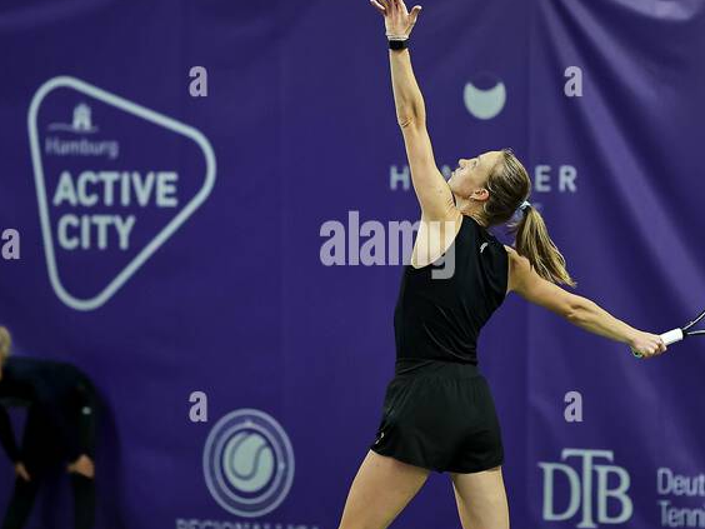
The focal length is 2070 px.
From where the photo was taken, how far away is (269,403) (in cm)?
936

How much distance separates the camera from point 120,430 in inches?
379

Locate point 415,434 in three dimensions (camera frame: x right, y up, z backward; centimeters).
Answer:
(19, -50, -609)

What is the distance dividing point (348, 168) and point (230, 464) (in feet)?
4.78

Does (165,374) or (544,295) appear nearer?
(544,295)

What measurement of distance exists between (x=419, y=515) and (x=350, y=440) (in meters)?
0.45

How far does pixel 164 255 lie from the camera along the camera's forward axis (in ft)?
31.4

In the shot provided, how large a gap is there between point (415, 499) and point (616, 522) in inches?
37.3

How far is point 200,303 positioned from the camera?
9.50 m

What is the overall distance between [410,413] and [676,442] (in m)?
2.87

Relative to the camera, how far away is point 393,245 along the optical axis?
9.17m

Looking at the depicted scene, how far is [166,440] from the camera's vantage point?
31.3 ft

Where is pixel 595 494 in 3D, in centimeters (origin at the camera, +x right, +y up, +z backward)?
(104, -98, -881)

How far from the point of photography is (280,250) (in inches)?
369

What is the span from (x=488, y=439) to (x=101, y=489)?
387 cm

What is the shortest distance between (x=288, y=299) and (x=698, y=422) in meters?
1.94

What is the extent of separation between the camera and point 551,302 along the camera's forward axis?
20.8 ft

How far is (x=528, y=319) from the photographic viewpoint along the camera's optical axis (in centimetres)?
893

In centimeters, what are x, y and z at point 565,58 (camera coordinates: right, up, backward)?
(92, 89, -893)

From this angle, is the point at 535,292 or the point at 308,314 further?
the point at 308,314

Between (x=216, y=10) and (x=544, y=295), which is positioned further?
(x=216, y=10)
